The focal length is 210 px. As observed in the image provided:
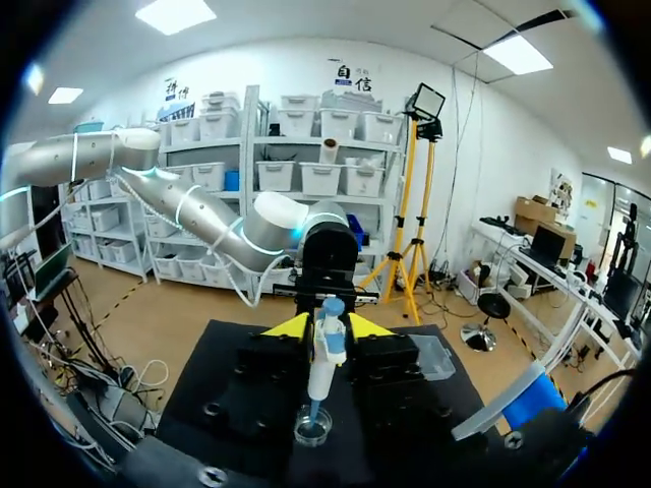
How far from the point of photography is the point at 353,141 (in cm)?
143.1

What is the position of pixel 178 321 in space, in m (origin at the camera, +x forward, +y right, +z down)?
(1.352, -1.250, 0.694)

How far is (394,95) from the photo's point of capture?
1.76 m

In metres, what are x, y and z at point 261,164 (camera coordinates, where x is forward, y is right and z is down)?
(1.461, -0.498, -0.542)

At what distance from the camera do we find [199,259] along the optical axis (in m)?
1.71

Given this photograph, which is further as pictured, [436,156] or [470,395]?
[436,156]

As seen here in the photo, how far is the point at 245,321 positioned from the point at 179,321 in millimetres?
596

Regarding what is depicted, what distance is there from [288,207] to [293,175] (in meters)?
1.29

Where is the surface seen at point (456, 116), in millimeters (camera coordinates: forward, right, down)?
(1811, 1414, -1359)

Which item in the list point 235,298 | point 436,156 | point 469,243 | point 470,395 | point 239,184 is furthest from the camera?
point 469,243

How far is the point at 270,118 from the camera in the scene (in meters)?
1.78

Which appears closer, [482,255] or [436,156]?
[436,156]

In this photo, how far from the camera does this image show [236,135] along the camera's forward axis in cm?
160.4

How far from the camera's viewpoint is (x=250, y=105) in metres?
1.30

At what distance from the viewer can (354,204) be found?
6.970ft

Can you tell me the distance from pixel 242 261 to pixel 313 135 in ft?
4.83

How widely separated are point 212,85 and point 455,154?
275.8cm

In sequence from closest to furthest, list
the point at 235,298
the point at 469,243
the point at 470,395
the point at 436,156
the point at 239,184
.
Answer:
the point at 470,395, the point at 239,184, the point at 235,298, the point at 436,156, the point at 469,243

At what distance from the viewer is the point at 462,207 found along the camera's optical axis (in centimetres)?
216.6

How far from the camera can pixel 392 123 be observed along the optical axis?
1.39 meters

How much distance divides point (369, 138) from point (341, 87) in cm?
80.6

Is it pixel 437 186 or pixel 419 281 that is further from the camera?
pixel 419 281

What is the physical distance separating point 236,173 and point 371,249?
125.2 cm
